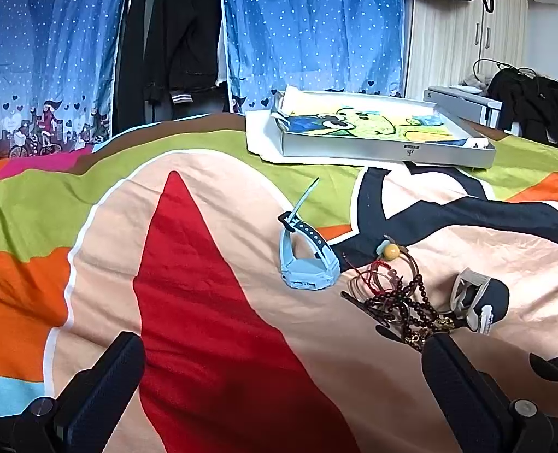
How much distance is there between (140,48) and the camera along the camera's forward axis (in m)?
0.954

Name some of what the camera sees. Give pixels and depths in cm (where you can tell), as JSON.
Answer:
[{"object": "light blue watch", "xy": [304, 254]}, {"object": "shallow silver box", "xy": [388, 134]}, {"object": "yellow bead", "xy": [391, 249], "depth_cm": 34.9}, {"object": "blue curtained wardrobe", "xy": [170, 8], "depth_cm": 91.9}]

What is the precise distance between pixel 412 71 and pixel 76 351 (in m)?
1.364

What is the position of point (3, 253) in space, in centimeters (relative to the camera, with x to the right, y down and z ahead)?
(-33.1, 2.8, 30.1)

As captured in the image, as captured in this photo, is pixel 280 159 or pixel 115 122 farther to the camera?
pixel 115 122

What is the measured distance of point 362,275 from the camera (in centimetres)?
34.5

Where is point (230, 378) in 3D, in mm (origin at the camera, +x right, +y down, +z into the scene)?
(-32, 100, 202)

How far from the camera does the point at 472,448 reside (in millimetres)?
63

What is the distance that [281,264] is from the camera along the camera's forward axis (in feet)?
1.092

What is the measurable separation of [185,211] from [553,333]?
1.369ft

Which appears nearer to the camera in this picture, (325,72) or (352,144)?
(352,144)

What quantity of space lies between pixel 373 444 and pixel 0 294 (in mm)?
339

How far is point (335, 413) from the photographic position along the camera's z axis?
0.175m

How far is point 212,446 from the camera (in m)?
0.157

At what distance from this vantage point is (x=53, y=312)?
258mm

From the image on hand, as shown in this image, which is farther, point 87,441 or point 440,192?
point 440,192

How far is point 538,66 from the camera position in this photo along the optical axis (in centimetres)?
110.4

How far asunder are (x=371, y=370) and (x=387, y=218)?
22.6 cm
